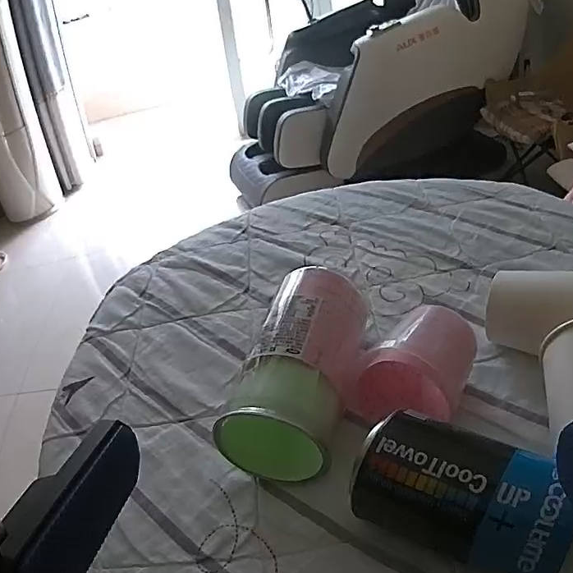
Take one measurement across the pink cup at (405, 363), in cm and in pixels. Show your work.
Actual size ≈ 6.0 cm
Edges: (368, 351), (465, 384)
Size in pixels = √((465 − 368)² + (384 − 351)²) = 102 px
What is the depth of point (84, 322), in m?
1.548
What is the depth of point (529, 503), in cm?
19.0
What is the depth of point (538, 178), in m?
1.991
